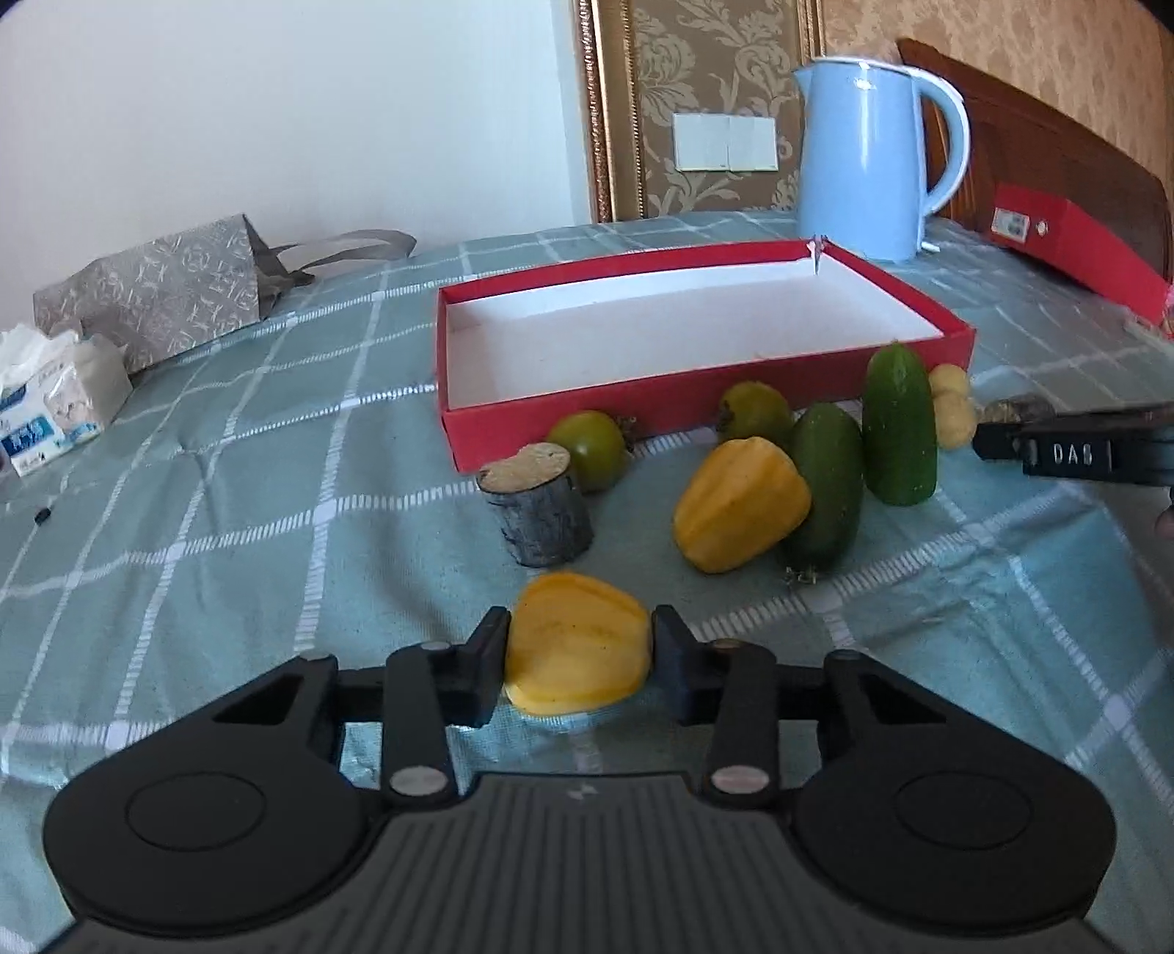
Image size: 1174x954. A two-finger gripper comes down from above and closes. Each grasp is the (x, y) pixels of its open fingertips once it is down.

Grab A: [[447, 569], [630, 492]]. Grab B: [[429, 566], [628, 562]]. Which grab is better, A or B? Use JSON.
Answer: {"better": "A", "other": "slips"}

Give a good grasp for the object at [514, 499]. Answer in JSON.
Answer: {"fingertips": [[451, 513], [632, 518]]}

